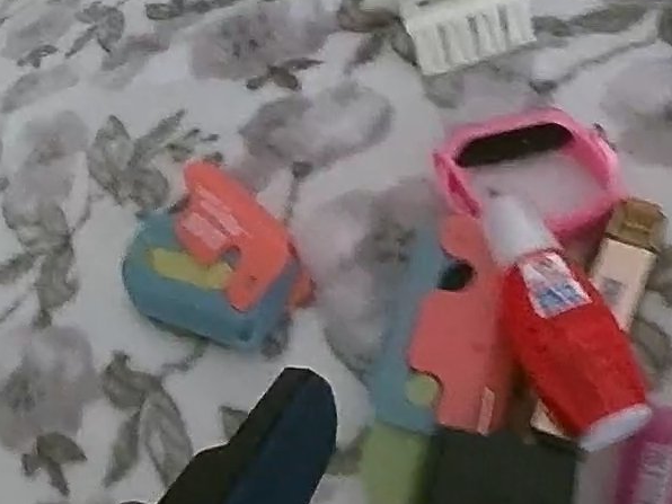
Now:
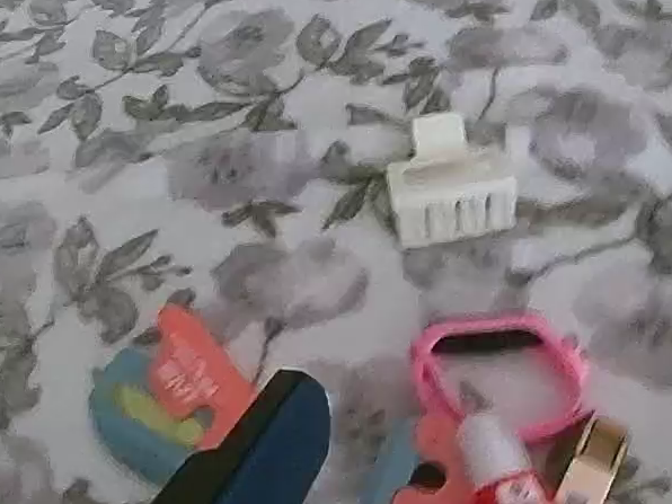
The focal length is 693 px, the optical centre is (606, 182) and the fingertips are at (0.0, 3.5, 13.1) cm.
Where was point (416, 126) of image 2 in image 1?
out of view
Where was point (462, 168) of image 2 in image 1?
out of view
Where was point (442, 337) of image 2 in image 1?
[466, 143]
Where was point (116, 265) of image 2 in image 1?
[146, 147]
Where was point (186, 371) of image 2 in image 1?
[214, 218]
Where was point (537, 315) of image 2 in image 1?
[561, 111]
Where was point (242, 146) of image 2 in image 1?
[260, 14]
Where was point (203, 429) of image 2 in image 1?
[231, 270]
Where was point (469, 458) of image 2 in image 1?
[494, 243]
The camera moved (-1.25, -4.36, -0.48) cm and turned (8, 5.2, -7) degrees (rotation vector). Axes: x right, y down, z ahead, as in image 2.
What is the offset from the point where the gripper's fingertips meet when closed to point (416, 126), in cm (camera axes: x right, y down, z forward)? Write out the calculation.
Match in image 1: out of view, so can't triangulate
Depth ≈ 29.3 cm
Right of the camera ≈ -8.3 cm
Down from the camera ≈ -2.4 cm
Offset = (right, down, depth) - fingertips = (-8.3, -2.4, 29.3) - (0.0, 3.5, 13.1) = (-8.3, -5.9, 16.2) cm
Between the fingers? no
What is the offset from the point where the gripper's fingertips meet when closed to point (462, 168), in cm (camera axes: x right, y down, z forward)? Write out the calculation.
Match in image 1: out of view, so can't triangulate
Depth ≈ 28.5 cm
Right of the camera = (x - centre x) × depth / focal length = (462 - 606) × 28.5 / 693 = -5.9 cm
Down from the camera = (y - centre y) × depth / focal length = (168 - 182) × 28.5 / 693 = -0.6 cm
Offset = (right, down, depth) - fingertips = (-5.9, -0.6, 28.5) - (0.0, 3.5, 13.1) = (-5.9, -4.1, 15.4) cm
Between the fingers? no
